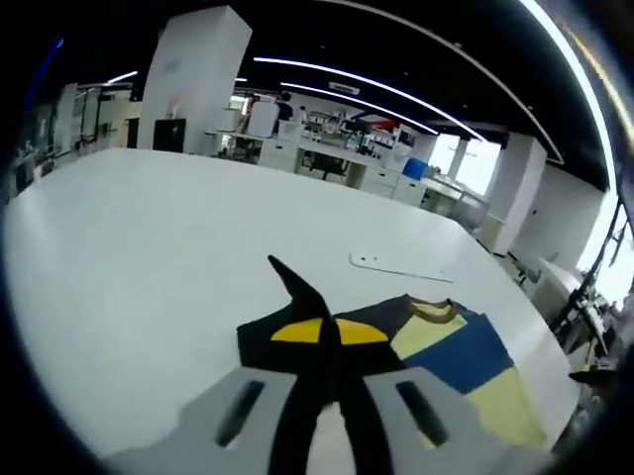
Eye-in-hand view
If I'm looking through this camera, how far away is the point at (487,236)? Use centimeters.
Roughly 326.2 centimeters.
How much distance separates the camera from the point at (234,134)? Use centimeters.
Roughly 200.3 centimeters.
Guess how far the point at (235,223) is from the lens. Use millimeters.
Roughly 448 millimeters.
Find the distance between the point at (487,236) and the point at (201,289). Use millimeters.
Roughly 4539 millimeters.
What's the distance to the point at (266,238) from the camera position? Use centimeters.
Roughly 43.0 centimeters.
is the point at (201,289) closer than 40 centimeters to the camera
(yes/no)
Yes.
